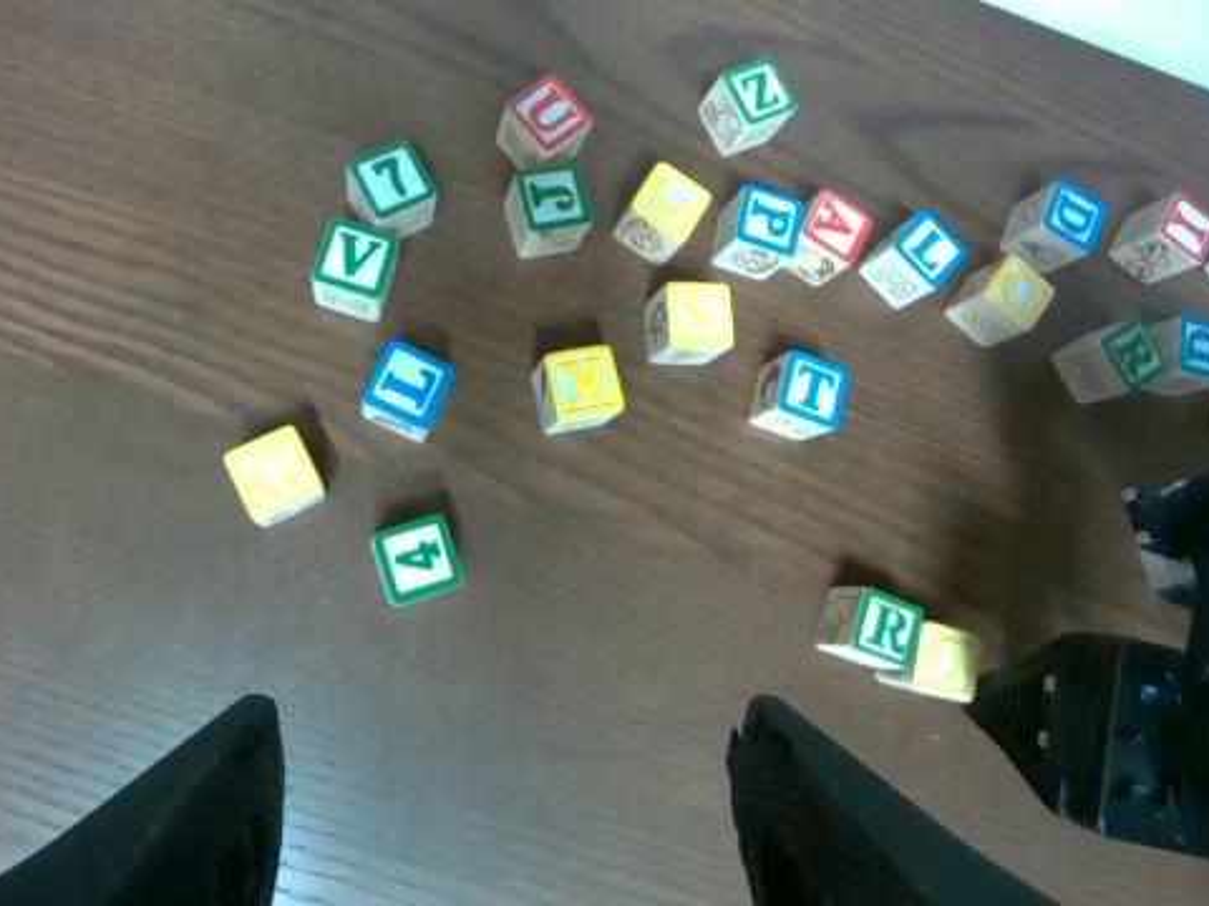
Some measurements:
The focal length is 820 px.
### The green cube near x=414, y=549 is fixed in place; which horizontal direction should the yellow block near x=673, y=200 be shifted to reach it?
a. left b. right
a.

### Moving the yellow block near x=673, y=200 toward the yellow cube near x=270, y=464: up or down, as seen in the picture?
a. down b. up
a.

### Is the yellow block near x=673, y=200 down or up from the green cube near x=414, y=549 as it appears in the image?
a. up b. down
a.

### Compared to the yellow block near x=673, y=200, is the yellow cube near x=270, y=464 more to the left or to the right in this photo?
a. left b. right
a.

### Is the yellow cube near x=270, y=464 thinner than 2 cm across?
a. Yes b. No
b.

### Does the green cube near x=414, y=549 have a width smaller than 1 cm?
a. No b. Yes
a.

